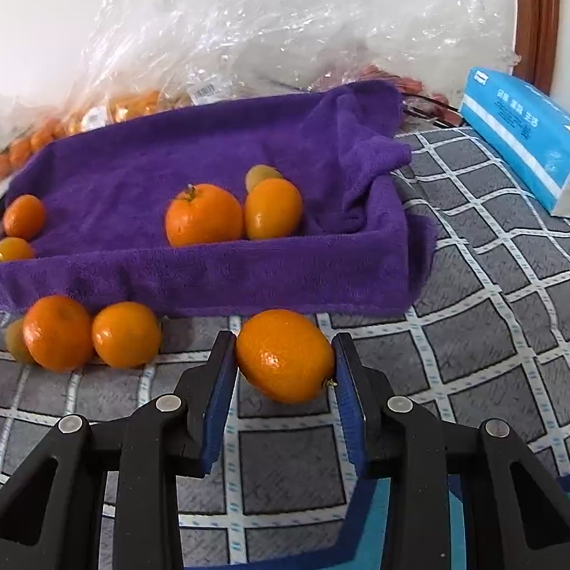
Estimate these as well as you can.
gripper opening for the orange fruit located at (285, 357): 1.4in
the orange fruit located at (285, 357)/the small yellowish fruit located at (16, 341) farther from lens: the small yellowish fruit
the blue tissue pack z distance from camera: 6.8in
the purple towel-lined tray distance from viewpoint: 5.6in
